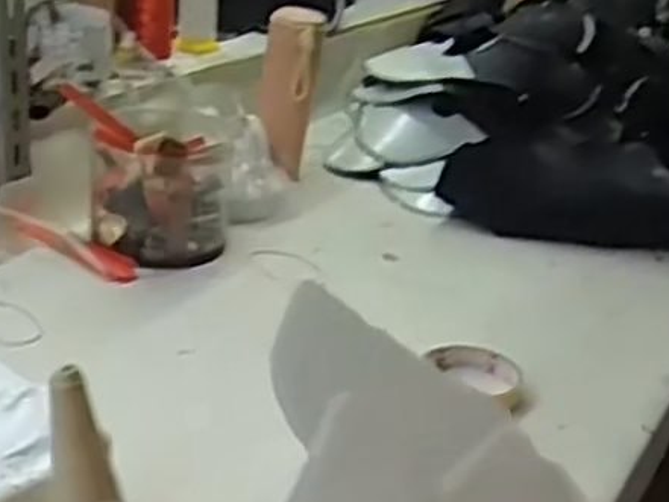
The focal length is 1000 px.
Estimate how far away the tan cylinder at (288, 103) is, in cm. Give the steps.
Endpoints: (306, 8), (278, 166)
Real size ≈ 18.4 cm
Size in pixels = √((306 - 278)² + (166 - 8)²) = 160 px
Depth = focal length · real size / size in pixels = 1000 · 18.4 / 160 = 115.0 cm
